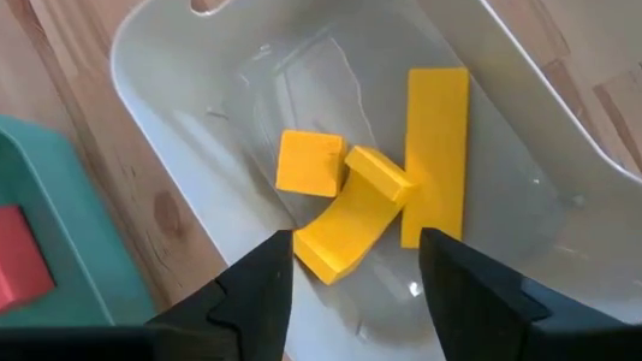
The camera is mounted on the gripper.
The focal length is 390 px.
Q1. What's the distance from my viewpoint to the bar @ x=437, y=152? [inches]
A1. 7.5 inches

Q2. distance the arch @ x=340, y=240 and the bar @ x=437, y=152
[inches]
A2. 2.5 inches

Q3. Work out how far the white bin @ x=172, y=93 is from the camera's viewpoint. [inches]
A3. 7.3 inches

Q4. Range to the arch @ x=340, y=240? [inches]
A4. 7.6 inches

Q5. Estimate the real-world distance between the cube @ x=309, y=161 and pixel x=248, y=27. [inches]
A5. 3.0 inches

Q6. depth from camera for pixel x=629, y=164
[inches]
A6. 7.7 inches

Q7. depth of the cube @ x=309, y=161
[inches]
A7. 7.6 inches

